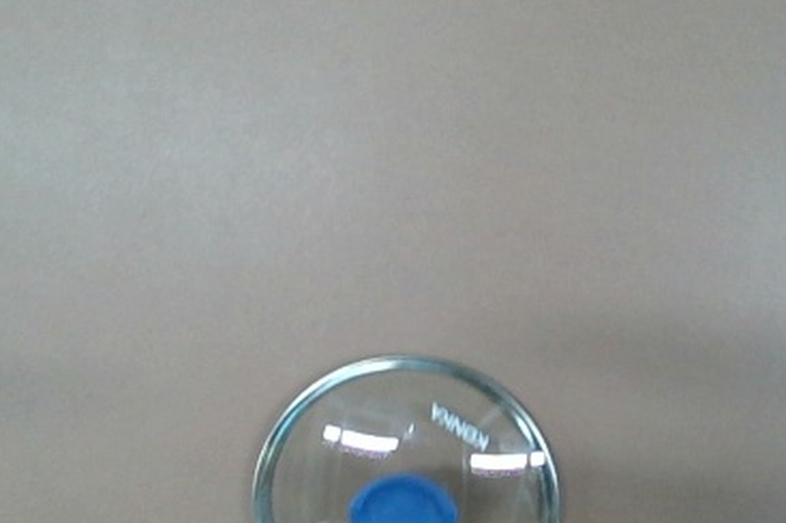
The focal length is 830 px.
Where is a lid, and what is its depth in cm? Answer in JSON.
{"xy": [403, 481], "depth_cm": 42.4}
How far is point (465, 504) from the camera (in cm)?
47.4
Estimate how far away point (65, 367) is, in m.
0.470
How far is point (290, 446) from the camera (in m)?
0.473
